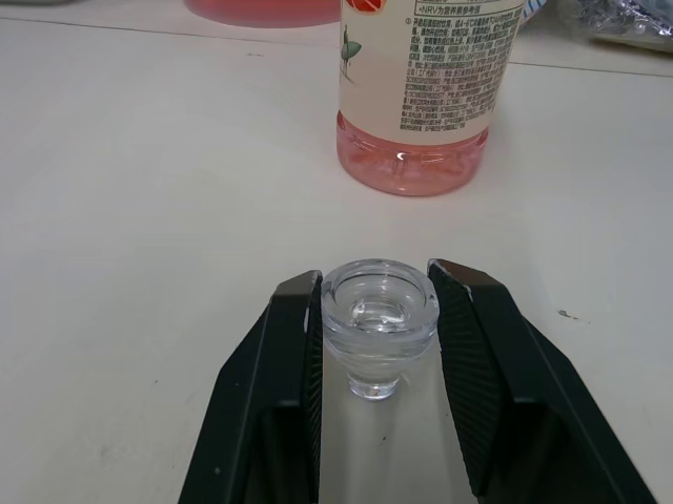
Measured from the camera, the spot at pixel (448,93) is 0.133 m away.
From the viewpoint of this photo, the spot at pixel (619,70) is 0.240 m away.
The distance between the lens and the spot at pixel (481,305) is 0.073 m.
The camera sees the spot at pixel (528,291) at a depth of 0.129 m.
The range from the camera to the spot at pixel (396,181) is 0.157 m.
